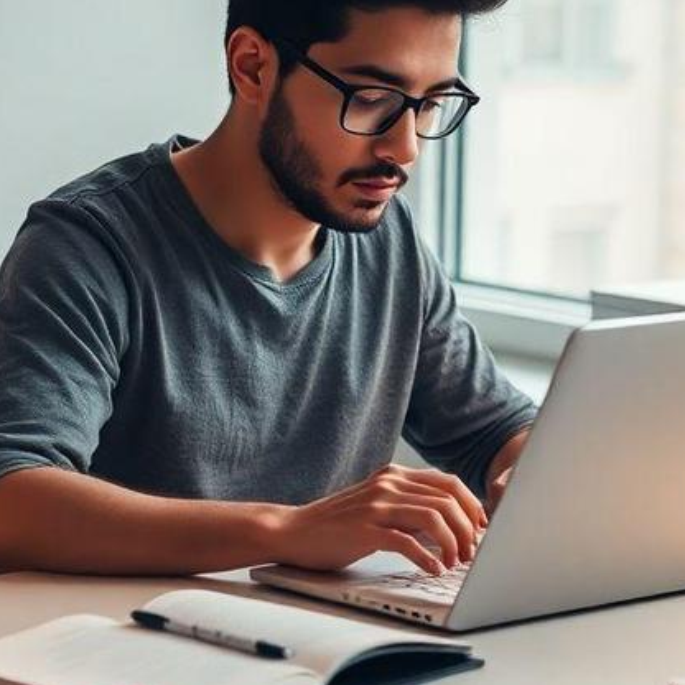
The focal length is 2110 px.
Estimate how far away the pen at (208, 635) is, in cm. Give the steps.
Opposite edges: (130, 615), (286, 655)
Actual size across the line of sight ≈ 11.9 cm
Size in the image = √((286 - 130)² + (655 - 615)²) = 161 px
Distance from the camera = focal length × actual size / size in the image = 2110 × 11.9 / 161 = 156.0 cm
